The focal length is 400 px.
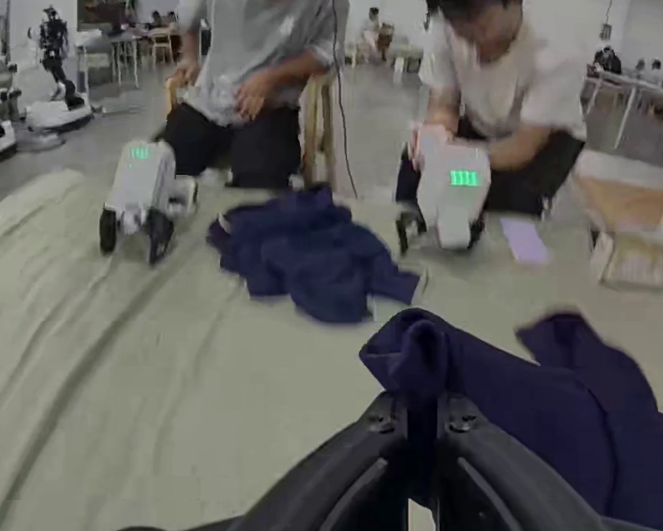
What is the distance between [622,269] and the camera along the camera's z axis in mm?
596

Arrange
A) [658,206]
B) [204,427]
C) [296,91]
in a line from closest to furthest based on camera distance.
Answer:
1. [204,427]
2. [296,91]
3. [658,206]

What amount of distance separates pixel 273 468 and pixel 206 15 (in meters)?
1.29

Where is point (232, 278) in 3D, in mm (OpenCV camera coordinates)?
(-156, 21, 620)

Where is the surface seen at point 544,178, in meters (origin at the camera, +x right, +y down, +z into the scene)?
(0.540, -0.221, 0.899)

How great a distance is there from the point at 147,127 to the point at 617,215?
352.5cm

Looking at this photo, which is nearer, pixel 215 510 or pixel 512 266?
pixel 215 510

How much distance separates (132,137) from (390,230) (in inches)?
111.34

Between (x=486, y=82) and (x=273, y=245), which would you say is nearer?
(x=273, y=245)

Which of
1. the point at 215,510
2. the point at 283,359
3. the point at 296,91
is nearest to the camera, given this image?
the point at 215,510

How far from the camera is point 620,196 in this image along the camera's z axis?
2.06 meters

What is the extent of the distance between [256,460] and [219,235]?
428mm

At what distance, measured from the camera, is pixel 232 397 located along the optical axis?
0.43 metres

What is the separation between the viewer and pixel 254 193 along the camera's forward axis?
2.889 ft

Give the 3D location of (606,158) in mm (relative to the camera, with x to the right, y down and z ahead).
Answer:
(2325, -912, 2753)

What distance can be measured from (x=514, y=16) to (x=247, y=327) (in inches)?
29.32

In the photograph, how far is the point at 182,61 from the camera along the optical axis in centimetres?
124.8

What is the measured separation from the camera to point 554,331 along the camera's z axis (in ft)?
1.59

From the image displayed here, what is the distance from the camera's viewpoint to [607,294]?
0.57 m

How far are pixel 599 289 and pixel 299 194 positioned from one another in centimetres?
55.8

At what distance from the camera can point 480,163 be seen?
22.87 inches

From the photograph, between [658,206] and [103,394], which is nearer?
[103,394]

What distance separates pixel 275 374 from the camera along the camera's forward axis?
1.516 ft
